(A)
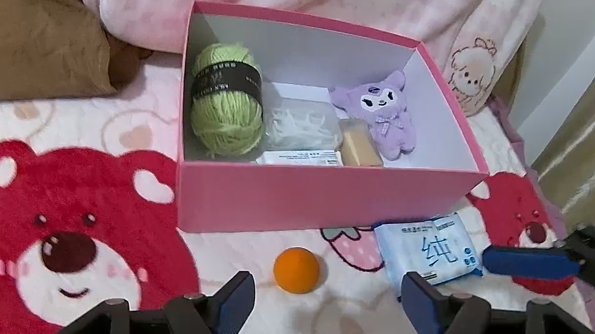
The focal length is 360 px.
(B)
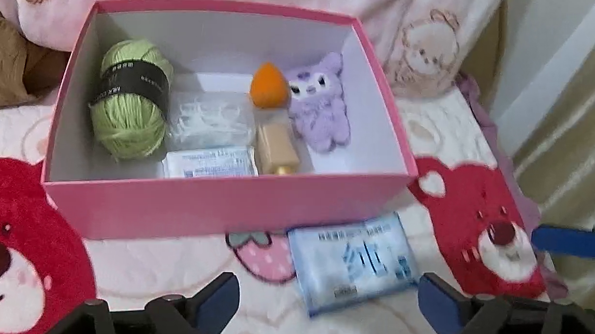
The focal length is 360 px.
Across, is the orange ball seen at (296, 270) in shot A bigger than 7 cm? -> no
